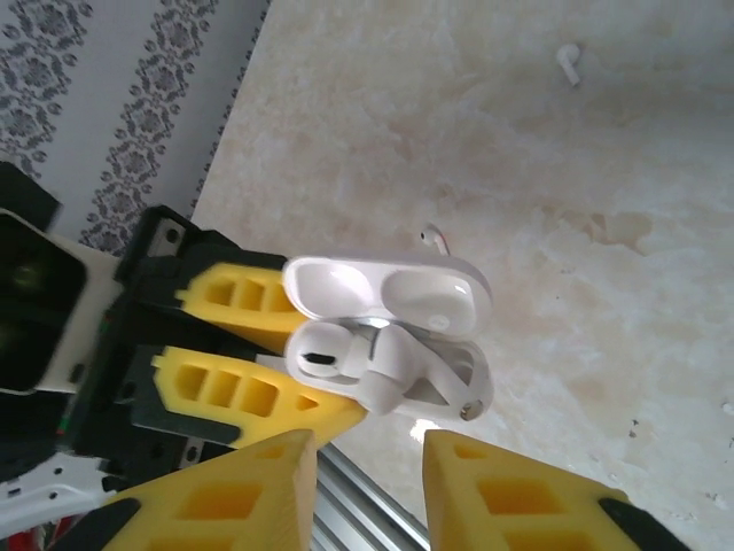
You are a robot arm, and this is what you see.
Turned a quarter turn clockwise, would the earbud near (569,52) sit above the lid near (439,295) in the picture? Answer in JSON. Answer: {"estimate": "no"}
For a vector drawn from the earbud near (569,52) to the lid in image coordinates, does its horizontal component point right or left? Answer in JSON. Answer: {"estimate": "left"}
If this scene were split into depth-ordered layers for compositing, would the layer for the lid sit above the layer for the earbud near (569,52)? Answer in JSON. Answer: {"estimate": "yes"}
Cropping in from just one edge, from which edge, bottom or top, would the lid survive longer than the earbud near (569,52)? Answer in JSON. Answer: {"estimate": "top"}
